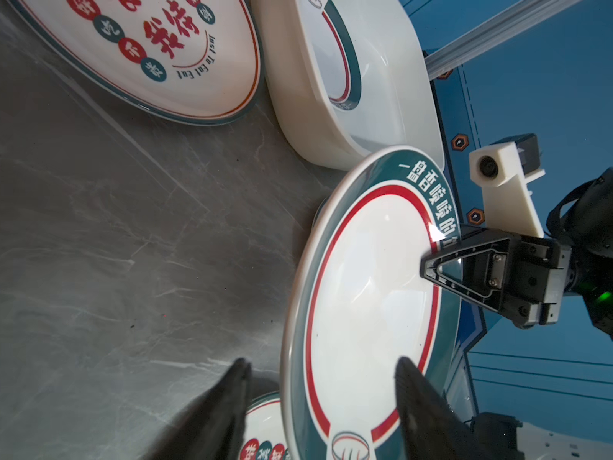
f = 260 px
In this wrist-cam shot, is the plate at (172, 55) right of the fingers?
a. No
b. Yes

a

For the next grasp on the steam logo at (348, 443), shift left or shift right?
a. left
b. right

b

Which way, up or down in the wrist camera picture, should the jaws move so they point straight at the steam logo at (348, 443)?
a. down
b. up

a

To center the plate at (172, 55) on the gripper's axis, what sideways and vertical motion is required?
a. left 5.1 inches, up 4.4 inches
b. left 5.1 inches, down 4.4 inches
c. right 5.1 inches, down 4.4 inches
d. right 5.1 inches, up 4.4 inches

a

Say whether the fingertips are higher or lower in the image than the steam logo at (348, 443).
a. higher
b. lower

a

